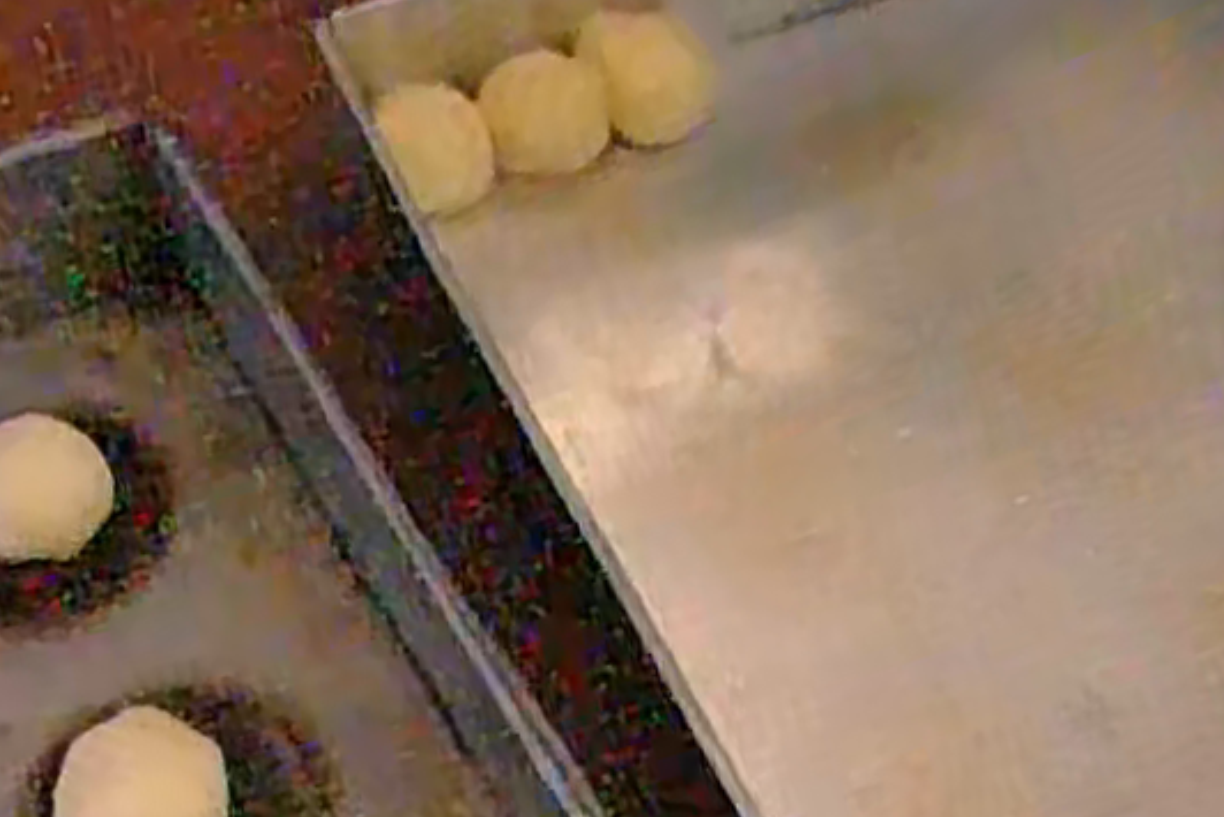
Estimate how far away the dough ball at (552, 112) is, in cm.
60.4
